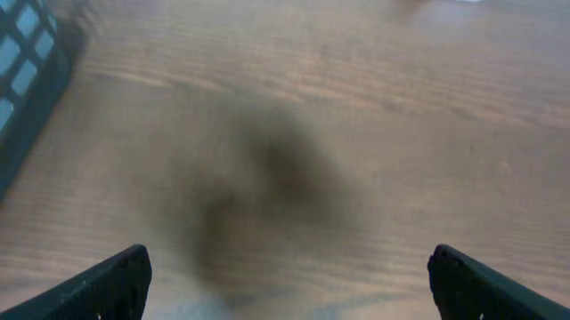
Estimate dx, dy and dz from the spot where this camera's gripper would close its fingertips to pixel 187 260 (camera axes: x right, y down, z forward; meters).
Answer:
(-0.080, 0.047, 0.137)

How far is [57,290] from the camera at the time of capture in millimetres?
64

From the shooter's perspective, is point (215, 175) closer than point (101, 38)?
Yes

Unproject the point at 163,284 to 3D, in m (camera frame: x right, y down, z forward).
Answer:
(-0.097, 0.096, 0.224)

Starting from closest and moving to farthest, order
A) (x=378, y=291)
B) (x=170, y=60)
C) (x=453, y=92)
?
(x=378, y=291) → (x=170, y=60) → (x=453, y=92)

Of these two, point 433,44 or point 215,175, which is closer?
point 215,175

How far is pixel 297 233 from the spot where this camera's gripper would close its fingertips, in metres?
0.159

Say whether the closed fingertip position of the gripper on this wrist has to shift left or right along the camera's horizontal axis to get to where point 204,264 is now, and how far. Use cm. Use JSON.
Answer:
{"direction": "left", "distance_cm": 6.6}

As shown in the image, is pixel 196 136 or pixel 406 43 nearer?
pixel 196 136

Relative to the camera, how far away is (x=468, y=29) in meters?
0.385

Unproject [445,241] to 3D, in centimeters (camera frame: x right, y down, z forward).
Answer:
(14.4, 7.3, 26.3)

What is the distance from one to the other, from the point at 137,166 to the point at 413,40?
13.80 inches

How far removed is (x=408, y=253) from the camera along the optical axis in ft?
0.836

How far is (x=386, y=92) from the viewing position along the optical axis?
1.067 ft

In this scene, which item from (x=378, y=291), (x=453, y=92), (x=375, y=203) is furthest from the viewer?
(x=453, y=92)

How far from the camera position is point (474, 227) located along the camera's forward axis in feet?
0.892

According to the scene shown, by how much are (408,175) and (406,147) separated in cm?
3.2

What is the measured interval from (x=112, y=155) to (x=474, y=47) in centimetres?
44.0

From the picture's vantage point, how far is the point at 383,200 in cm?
27.2

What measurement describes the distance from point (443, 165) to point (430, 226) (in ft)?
0.223

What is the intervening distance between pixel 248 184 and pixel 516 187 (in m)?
0.273

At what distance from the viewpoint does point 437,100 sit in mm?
328

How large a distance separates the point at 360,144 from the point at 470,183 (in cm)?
11.8

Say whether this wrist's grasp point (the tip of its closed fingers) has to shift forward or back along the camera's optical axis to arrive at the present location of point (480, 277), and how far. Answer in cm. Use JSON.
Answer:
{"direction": "back", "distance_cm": 2.4}

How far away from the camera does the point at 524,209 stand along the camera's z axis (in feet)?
0.936

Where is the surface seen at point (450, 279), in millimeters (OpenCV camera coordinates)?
(47, 35, 84)

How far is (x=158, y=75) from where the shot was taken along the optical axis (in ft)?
0.986
